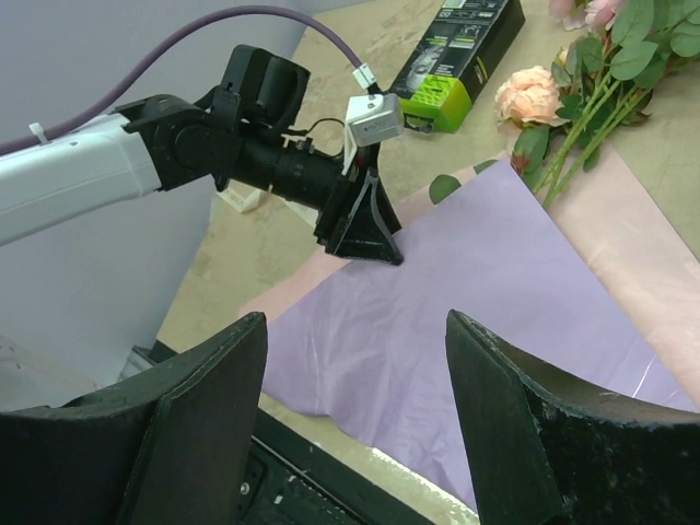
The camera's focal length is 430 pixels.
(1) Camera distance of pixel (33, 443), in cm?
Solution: 4.7
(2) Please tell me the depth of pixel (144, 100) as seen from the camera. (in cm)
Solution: 36.1
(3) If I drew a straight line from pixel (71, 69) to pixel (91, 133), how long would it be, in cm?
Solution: 41.2
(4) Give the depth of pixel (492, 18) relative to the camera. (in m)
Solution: 0.522
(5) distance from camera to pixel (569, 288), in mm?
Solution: 407
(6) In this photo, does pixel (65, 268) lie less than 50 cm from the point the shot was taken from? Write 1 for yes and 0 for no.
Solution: 0
